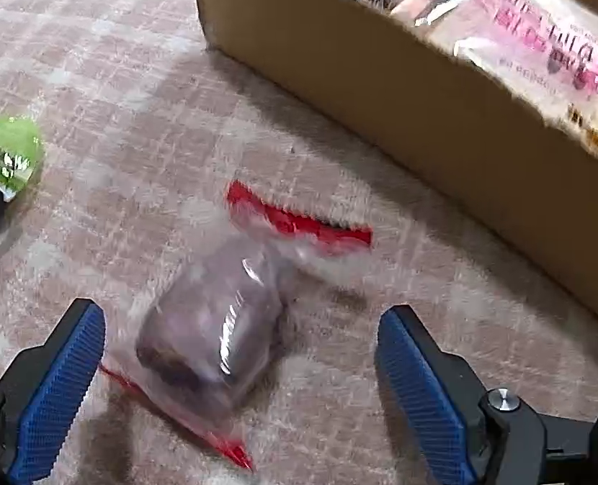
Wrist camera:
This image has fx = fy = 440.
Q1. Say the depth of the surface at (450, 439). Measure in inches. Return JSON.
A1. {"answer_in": 3.0}

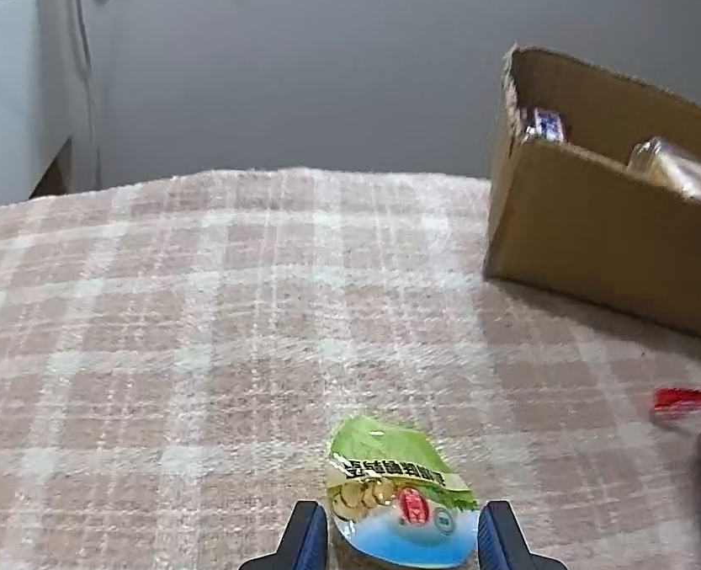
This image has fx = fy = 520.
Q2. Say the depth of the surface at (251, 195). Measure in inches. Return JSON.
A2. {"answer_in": 9.4}

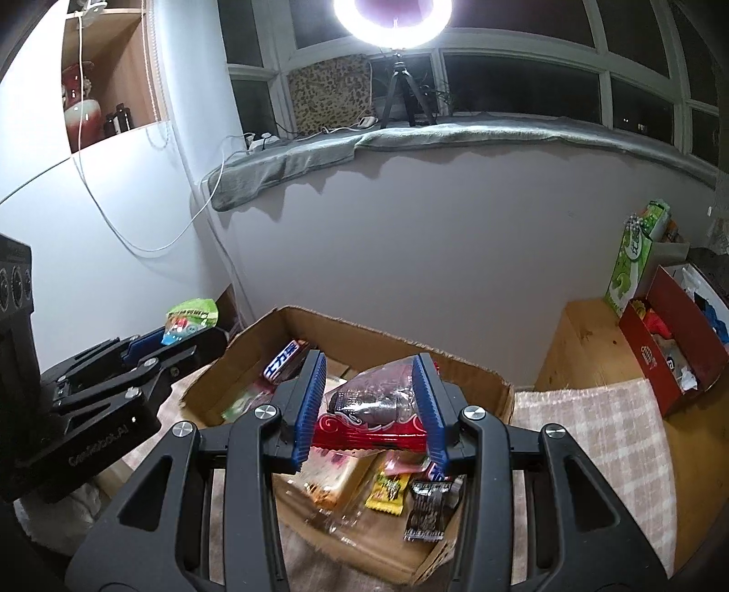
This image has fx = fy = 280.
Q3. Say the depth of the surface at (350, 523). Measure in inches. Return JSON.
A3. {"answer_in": 6.2}

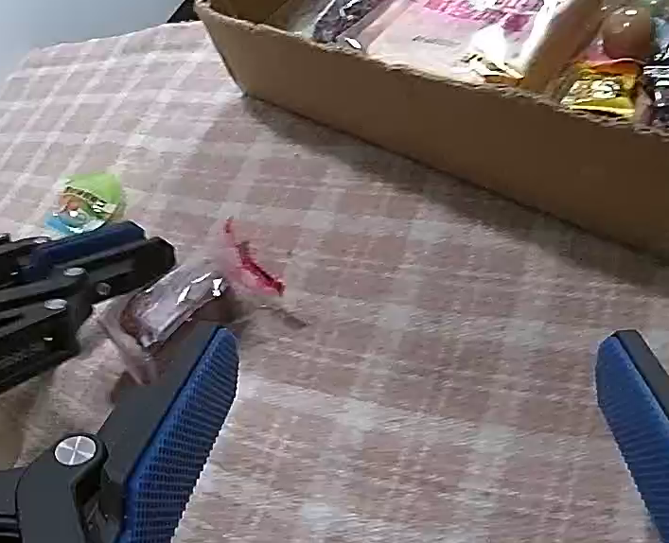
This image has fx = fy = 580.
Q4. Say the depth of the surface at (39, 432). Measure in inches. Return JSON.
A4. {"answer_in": 9.4}

